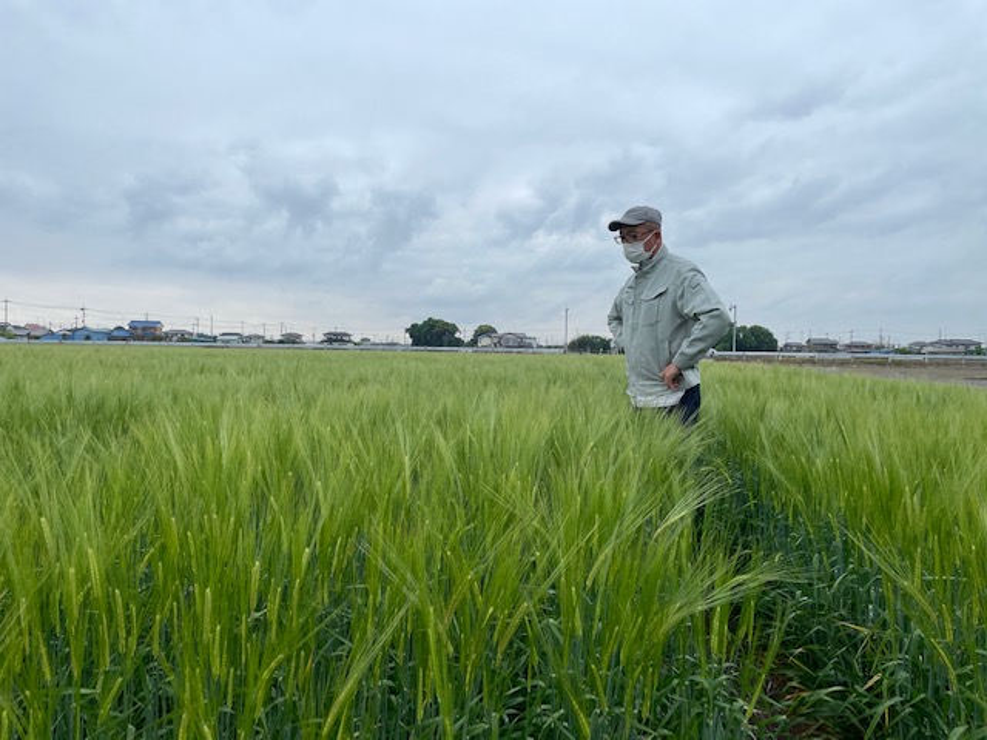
the man at (663,318) → the gray cap at (637,218) length (m): 0.44
3D dist point (654,309) to point (662,615) (m): 1.26
closer: point (662,615) or point (654,309): point (662,615)
range point (648,262) to point (614,554) (m): 1.27
the gray cap depth estimate (m): 2.90
the man depth (from camera) (m): 2.91
